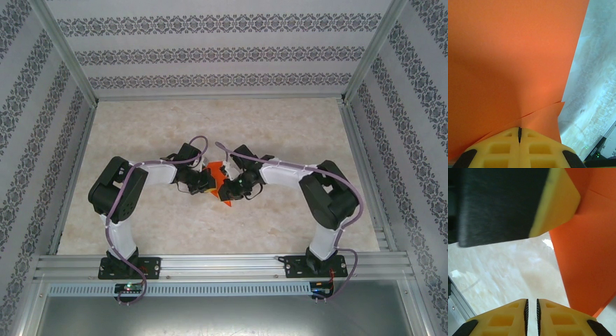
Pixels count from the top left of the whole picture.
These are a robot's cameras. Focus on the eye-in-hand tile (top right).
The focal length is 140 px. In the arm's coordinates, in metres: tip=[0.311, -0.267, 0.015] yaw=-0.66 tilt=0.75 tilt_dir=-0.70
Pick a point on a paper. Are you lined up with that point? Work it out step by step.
Paper: pixel (492, 63)
Going straight down, the gripper lands at: (514, 130)
Offset right in the picture ≈ -0.012 m
Offset up in the picture ≈ 0.053 m
Picture right, in the arm's axes = (cos(yaw), sin(yaw)) = (cos(-0.66), sin(-0.66)) = (0.790, -0.613)
Picture up, in the arm's axes = (-sin(yaw), cos(yaw)) = (0.613, 0.790)
Move = offset right * picture right + offset up * picture up = -0.012 * (0.790, -0.613) + 0.053 * (0.613, 0.790) = (0.023, 0.049) m
Target = tip + move = (0.311, -0.267) + (0.023, 0.049) = (0.334, -0.218) m
Distance to move = sqrt(0.023^2 + 0.049^2) = 0.054 m
Lined up (within 0.02 m)? 0.054 >= 0.02, so no
